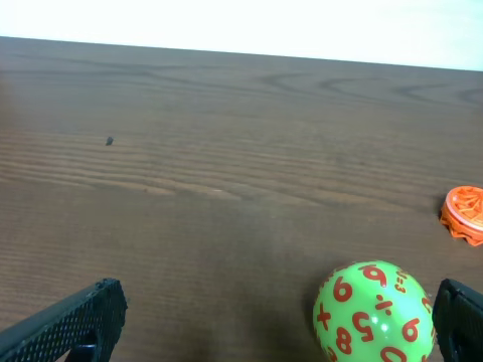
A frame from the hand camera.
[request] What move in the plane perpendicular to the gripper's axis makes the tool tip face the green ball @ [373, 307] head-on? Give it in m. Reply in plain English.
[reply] Move the gripper 0.049 m right and 0.052 m down.
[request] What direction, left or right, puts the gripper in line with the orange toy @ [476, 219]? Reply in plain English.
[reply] Right, I think.
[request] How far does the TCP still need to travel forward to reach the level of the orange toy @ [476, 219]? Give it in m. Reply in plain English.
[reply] Estimated 0.151 m.
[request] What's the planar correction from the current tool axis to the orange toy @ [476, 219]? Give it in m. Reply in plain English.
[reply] The sideways and vertical offset from the gripper's axis to the orange toy @ [476, 219] is 0.163 m right and 0.071 m down.
